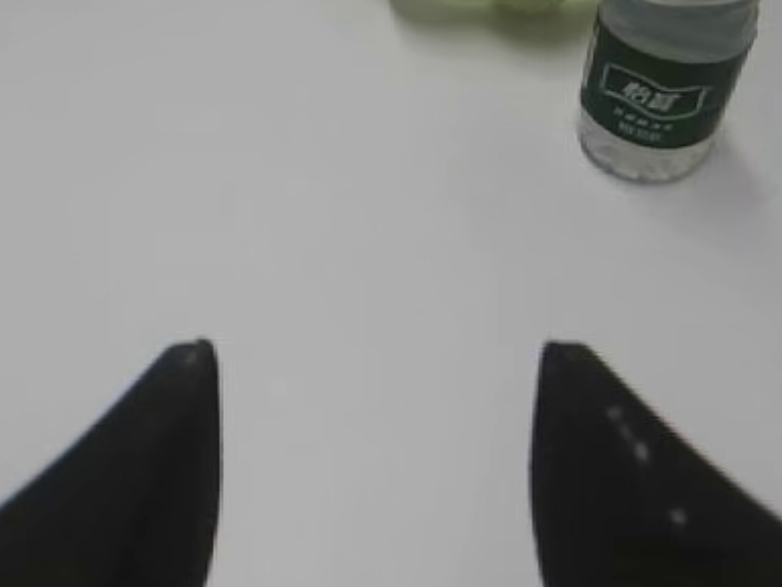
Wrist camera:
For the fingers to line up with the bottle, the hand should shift 12.6 centimetres right.
